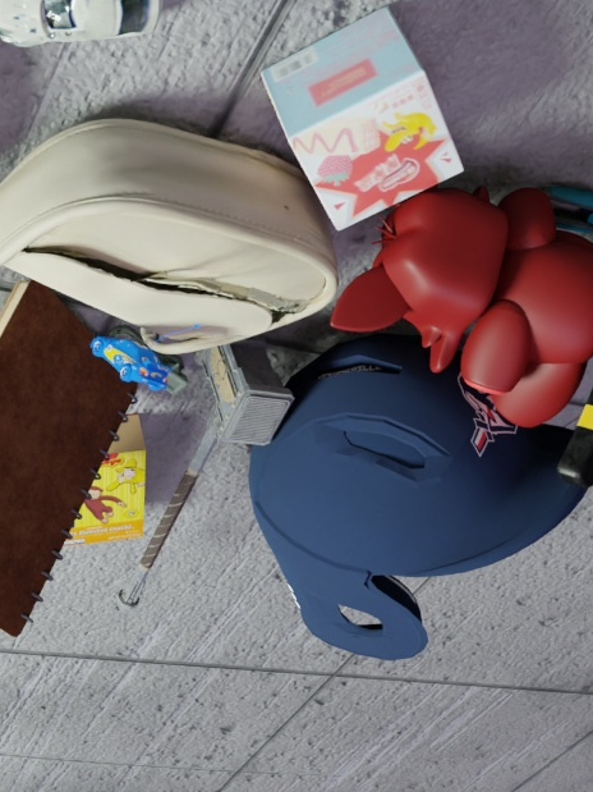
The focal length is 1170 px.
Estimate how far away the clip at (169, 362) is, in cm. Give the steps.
Edges: (114, 325), (184, 387)
Physical span parallel to the image plane ≈ 7.5 cm
Apparent span = √((184 − 114)² + (387 − 325)²) = 94 px
Depth = focal length × physical span / apparent span = 1170 × 7.5 / 94 = 93.4 cm
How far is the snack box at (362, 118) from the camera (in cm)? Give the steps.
Edges: (322, 37), (405, 200)
Physical span parallel to the image plane ≈ 11.9 cm
Apparent span = √((405 − 322)² + (200 − 37)²) = 183 px
Depth = focal length × physical span / apparent span = 1170 × 11.9 / 183 = 76.1 cm
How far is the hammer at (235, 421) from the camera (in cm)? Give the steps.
Edges: (225, 346), (135, 605)
Physical span parallel to the image plane ≈ 23.1 cm
Apparent span = √((225 − 135)² + (605 − 346)²) = 274 px
Depth = focal length × physical span / apparent span = 1170 × 23.1 / 274 = 98.6 cm
